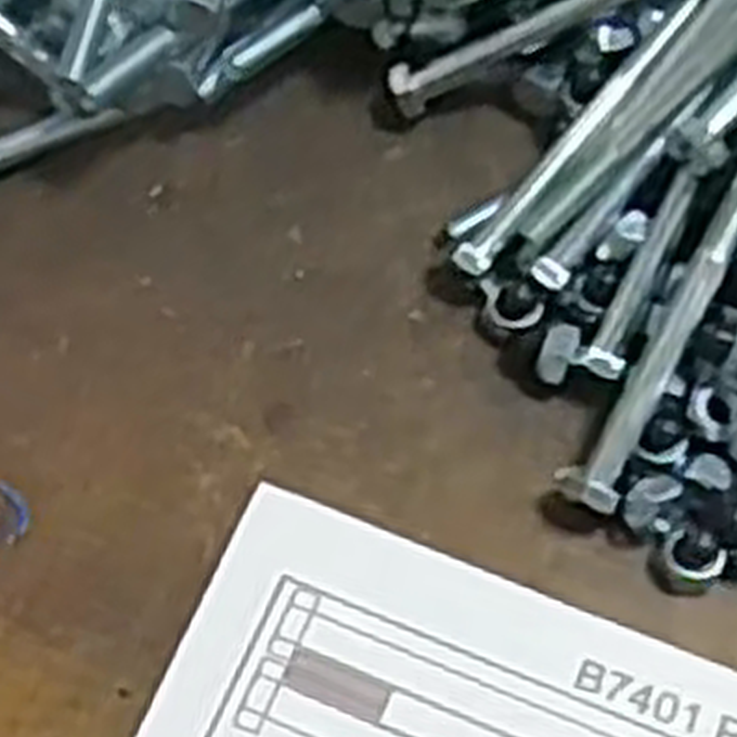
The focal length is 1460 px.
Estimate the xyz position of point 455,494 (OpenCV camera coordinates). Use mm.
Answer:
(24, 35, 402)

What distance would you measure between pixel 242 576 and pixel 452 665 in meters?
0.059

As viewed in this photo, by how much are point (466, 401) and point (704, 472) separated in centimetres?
6.7

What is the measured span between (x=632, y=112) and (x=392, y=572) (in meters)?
0.149

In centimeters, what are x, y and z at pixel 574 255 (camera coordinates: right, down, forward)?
(5.7, -3.1, 42.6)

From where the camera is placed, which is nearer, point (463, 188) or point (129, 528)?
point (129, 528)

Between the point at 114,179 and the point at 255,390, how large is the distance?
88 millimetres

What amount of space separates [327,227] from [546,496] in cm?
10.9

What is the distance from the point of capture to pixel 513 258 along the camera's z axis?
42.8 cm

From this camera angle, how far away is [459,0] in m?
0.454

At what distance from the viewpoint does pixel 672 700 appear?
0.371 meters

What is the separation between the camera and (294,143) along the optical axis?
1.520ft

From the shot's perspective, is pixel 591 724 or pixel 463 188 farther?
pixel 463 188

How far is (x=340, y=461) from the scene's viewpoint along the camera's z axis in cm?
40.6

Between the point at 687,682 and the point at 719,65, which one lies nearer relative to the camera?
the point at 687,682

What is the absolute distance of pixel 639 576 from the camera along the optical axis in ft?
1.280

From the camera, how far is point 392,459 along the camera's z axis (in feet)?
1.336

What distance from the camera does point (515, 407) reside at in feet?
1.362

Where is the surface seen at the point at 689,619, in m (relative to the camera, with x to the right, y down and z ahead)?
(0.083, 0.065, 0.384)

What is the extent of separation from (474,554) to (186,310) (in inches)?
4.38

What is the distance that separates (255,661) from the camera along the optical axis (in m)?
0.370
